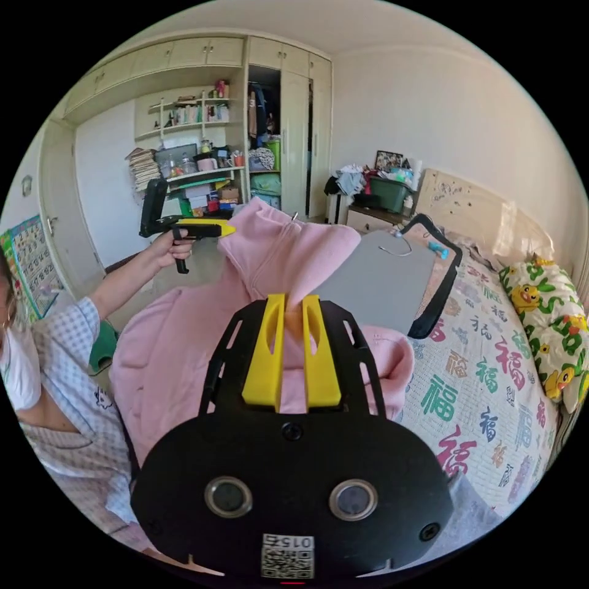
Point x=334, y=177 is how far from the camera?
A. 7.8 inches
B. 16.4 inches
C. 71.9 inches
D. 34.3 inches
C

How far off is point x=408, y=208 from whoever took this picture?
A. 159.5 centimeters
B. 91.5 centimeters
A

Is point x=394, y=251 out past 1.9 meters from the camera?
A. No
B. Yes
A

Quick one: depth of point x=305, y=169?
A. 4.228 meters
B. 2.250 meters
B

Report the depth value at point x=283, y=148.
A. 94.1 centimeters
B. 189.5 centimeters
B

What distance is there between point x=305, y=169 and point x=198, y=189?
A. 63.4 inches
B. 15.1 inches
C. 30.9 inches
A

